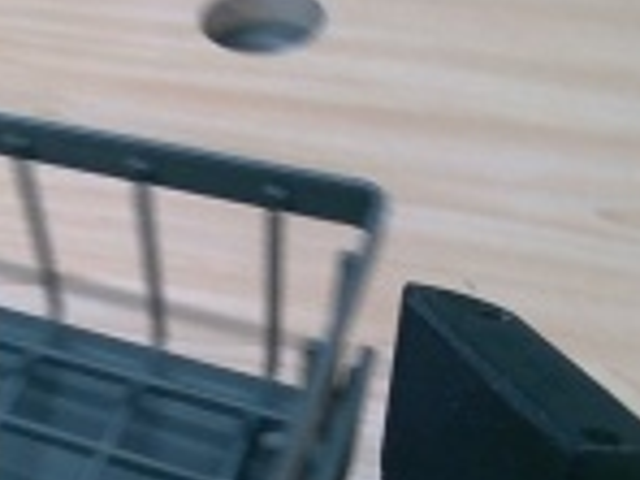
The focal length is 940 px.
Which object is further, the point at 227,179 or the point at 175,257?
the point at 175,257

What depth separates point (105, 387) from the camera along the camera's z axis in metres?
0.221

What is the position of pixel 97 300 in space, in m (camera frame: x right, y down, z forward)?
(-0.069, 0.019, 0.287)

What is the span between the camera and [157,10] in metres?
0.397

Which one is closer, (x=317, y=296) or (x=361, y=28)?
(x=317, y=296)

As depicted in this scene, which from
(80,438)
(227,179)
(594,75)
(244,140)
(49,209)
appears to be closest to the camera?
(227,179)

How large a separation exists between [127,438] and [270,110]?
0.168m

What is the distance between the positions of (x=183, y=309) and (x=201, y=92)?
0.105 m

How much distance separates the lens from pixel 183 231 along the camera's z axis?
309mm

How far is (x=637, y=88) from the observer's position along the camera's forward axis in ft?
1.189

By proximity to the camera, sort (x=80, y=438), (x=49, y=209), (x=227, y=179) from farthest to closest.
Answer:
(x=49, y=209) → (x=80, y=438) → (x=227, y=179)

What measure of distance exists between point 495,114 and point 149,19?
144 millimetres

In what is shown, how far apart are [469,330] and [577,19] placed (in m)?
0.321

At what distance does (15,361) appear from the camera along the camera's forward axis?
22.5cm

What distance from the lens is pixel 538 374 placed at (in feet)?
0.284

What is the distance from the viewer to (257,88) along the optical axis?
360 millimetres

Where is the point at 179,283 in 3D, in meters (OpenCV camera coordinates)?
(-0.044, 0.013, 0.294)

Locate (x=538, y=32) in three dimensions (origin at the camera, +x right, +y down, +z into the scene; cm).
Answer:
(7.8, -7.7, 38.5)

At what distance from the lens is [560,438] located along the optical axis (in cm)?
7.6

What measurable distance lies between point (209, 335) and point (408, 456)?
0.607 feet

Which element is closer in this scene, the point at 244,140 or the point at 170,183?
the point at 170,183

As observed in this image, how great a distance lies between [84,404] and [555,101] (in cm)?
21.2

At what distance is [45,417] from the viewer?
0.217 meters
